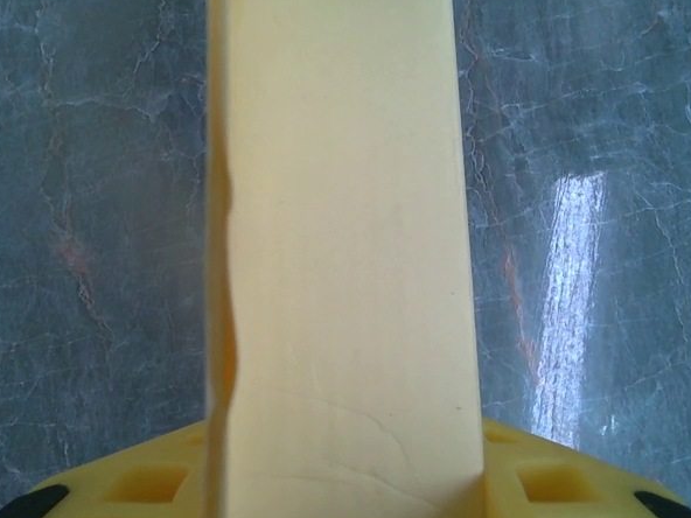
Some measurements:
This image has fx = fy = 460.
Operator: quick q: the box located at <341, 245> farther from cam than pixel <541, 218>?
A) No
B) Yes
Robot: A
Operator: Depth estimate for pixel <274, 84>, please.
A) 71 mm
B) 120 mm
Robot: A
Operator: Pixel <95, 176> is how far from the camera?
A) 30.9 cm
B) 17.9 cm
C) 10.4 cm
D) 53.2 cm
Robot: B
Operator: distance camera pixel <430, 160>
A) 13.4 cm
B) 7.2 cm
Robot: B
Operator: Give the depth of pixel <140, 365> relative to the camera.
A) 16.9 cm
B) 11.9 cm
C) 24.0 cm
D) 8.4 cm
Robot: A
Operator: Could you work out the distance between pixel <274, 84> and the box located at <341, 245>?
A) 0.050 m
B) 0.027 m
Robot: B
